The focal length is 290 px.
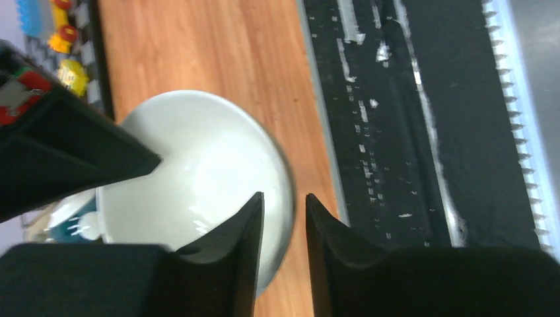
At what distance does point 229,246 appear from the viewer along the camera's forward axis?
77 mm

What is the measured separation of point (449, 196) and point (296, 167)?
0.147 metres

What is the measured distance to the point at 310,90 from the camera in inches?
11.69

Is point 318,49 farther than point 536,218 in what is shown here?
Yes

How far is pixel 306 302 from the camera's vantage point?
1.034ft

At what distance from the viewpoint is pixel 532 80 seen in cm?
19.8

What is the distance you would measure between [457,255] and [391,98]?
240 millimetres

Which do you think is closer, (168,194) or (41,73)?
(41,73)

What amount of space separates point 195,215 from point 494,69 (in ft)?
0.794

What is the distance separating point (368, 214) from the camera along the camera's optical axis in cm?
27.2

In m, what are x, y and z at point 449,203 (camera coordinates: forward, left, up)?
(0.231, -0.134, -0.034)

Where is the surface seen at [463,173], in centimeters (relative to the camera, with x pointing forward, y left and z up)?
(22.4, -14.1, -0.9)

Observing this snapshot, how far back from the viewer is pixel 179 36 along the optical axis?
403 millimetres

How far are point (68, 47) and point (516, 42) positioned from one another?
2.213 feet

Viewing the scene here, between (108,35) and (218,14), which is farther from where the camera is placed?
(108,35)

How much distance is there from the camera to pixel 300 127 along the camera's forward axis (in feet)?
1.002

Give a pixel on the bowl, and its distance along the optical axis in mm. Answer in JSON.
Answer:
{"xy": [198, 166], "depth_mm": 193}

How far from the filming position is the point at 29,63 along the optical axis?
0.099m
